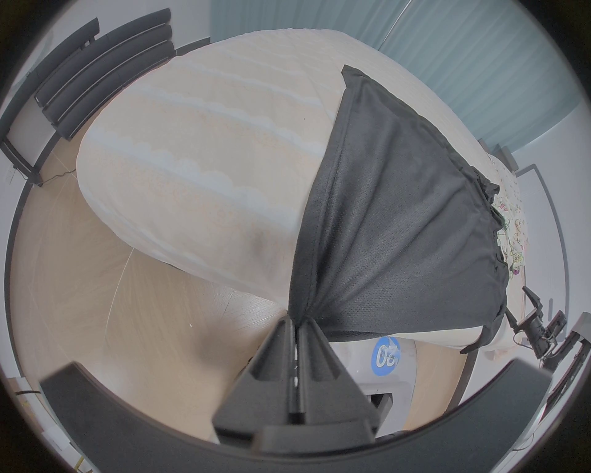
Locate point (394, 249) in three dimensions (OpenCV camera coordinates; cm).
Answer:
(9.3, 1.2, 13.5)

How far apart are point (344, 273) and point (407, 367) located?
45.6cm

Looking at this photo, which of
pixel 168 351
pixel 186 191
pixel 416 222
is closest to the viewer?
pixel 186 191

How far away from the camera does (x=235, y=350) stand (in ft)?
1.43

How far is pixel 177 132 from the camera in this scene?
10.7 cm

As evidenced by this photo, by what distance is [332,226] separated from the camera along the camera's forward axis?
0.414 ft

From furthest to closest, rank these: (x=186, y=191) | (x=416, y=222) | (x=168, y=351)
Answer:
1. (x=168, y=351)
2. (x=416, y=222)
3. (x=186, y=191)

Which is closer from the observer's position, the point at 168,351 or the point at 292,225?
the point at 292,225

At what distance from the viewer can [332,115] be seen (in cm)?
16.1

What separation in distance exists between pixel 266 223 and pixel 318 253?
4.3cm

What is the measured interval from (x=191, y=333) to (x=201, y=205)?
0.53m

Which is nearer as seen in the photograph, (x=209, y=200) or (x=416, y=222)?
(x=209, y=200)

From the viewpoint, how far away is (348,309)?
11.9 cm

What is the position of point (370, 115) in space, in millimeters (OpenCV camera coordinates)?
(99, -161, 168)

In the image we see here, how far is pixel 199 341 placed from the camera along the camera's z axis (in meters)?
0.41

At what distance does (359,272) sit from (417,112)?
17.09 inches

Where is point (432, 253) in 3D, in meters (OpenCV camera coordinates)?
(0.160, 0.019, 0.151)

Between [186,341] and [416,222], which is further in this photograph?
[186,341]

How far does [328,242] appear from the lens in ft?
0.41

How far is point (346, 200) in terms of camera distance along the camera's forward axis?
132 millimetres

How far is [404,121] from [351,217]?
24.1 centimetres

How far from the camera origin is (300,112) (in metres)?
0.15

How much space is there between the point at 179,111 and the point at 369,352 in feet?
1.64
